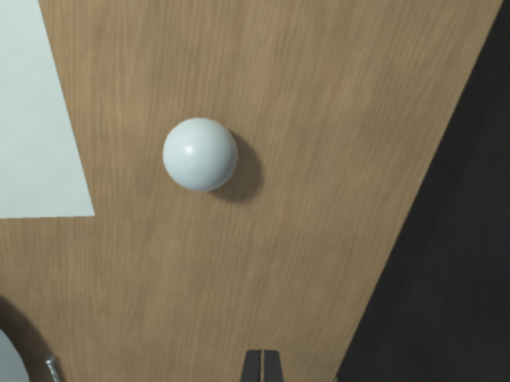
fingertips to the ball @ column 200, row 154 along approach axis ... 0.083 metres.
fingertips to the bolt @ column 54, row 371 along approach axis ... 0.121 metres.
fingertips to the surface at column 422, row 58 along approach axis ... 0.122 metres.
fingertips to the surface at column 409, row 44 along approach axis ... 0.122 metres.
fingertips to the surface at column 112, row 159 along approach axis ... 0.124 metres.
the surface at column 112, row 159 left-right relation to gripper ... Left.
